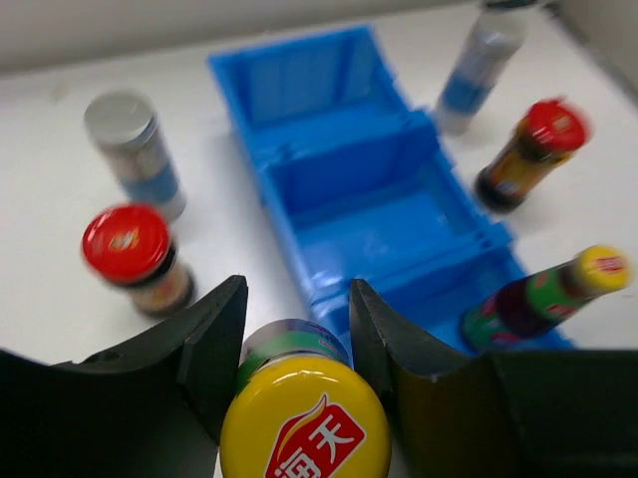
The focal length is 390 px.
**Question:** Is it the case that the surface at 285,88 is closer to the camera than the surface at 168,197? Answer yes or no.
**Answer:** No.

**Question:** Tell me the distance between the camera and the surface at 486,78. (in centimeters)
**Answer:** About 46.6 centimeters from the camera.

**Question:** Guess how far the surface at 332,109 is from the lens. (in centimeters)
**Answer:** The surface at 332,109 sits about 55.7 centimeters away.

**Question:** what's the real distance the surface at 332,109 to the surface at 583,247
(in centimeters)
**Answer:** That's roughly 37.9 centimeters.

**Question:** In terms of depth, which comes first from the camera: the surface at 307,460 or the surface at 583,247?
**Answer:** The surface at 307,460 is the nearer one.

